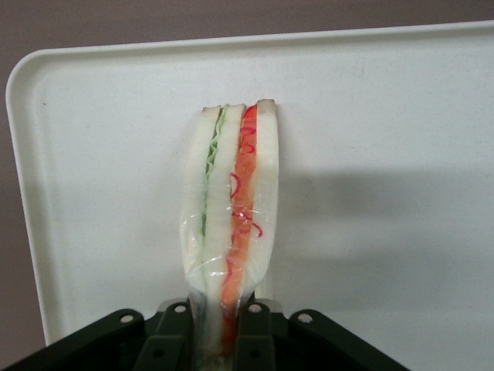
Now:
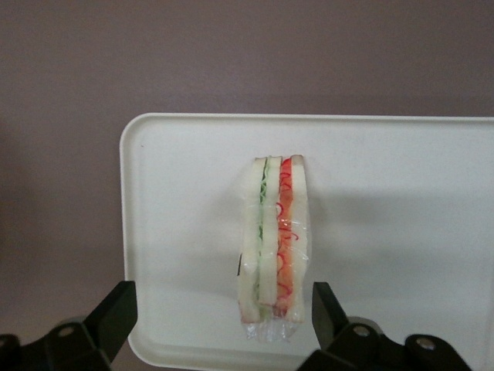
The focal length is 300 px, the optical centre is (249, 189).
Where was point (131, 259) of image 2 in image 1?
[47, 264]
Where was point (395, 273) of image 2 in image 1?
[417, 268]
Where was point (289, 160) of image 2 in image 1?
[255, 108]
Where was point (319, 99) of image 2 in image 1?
[293, 12]
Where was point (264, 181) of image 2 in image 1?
[214, 140]
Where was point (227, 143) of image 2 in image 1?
[162, 90]
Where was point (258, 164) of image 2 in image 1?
[208, 117]
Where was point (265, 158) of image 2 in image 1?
[219, 107]
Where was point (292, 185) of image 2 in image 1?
[257, 146]
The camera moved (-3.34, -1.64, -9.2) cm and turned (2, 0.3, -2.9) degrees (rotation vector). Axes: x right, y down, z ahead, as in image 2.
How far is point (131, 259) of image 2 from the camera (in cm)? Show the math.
Match in image 1: (47, 264)
Lens distortion: small
With the camera's turn undone = (47, 264) rotated by (-2, -0.3, 2.9) degrees = (39, 265)
Shift in x = 39 - 131 = -92 px
Pixels from centre = 39 - 249 = -210 px
Depth = (focal length * move right - pixels from centre * move ahead) / shift = (300 * (-3.34) - (-210) * (-9.2)) / (-92) = (-1002 - 1932) / (-92) = -2934 / (-92) = 31.9 cm
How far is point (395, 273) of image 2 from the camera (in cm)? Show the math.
Match in image 1: (417, 268)
Lens distortion: small
With the camera's turn undone = (417, 268) rotated by (-2, -0.3, 2.9) degrees = (412, 288)
Shift in x = 412 - 395 = 17 px
Pixels from centre = 412 - 249 = 163 px
Depth = (focal length * move right - pixels from centre * move ahead) / shift = (300 * (-3.34) - 163 * (-9.2)) / 17 = (-1002 - (-1499.6)) / 17 = 497.6 / 17 = 29.3 cm
